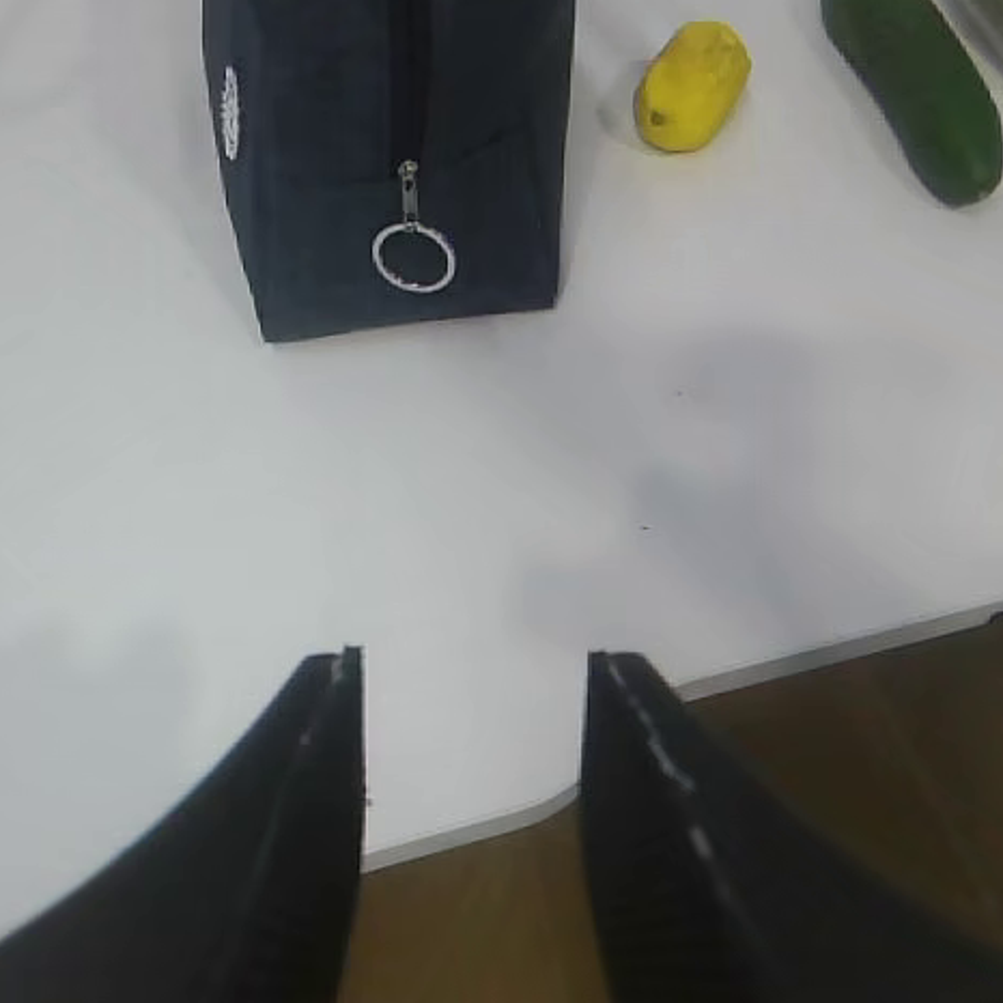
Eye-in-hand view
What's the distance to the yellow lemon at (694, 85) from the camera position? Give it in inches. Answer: around 18.4 in
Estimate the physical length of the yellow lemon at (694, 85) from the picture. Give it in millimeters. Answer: around 64 mm
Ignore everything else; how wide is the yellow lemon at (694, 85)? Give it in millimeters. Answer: around 43 mm
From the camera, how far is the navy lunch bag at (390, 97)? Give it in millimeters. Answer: around 334 mm
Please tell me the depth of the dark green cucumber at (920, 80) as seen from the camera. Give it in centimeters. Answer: around 47.8 cm
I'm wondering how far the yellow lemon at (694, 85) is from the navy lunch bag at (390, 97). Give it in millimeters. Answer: around 190 mm
